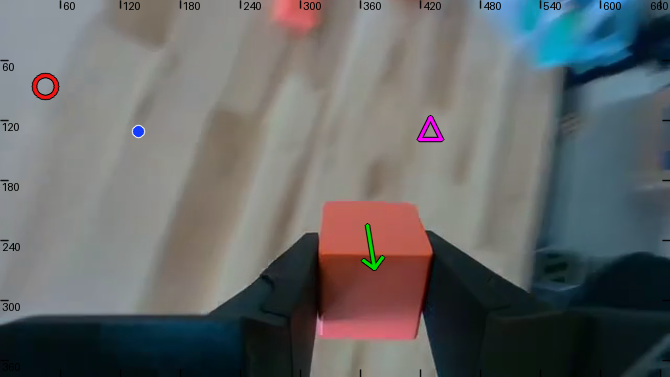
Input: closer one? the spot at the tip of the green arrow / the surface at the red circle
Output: the spot at the tip of the green arrow
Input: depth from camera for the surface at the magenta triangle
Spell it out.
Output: thirty-five centimetres
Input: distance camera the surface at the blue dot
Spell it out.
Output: twenty-three centimetres
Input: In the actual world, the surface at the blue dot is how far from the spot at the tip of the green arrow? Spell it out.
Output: twenty-one centimetres
